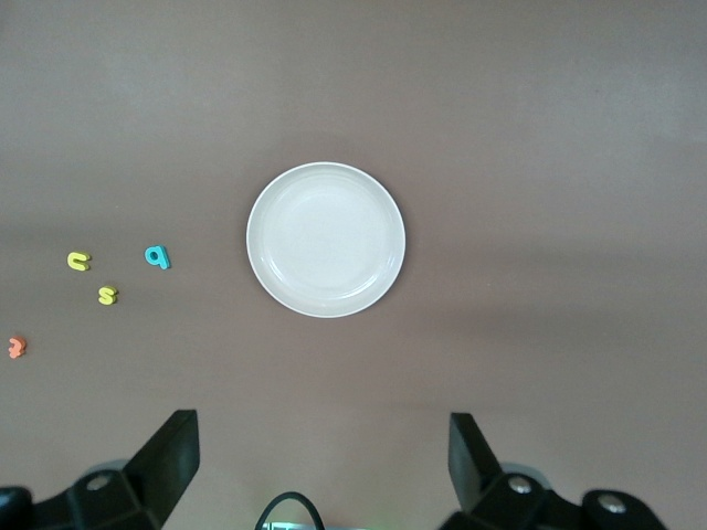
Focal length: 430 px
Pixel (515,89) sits 20 inches from the camera.
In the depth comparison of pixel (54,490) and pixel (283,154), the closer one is pixel (283,154).
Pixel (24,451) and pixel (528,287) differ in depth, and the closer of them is pixel (528,287).
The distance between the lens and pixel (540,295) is 22 inches.
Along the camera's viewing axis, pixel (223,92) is 20 inches out.
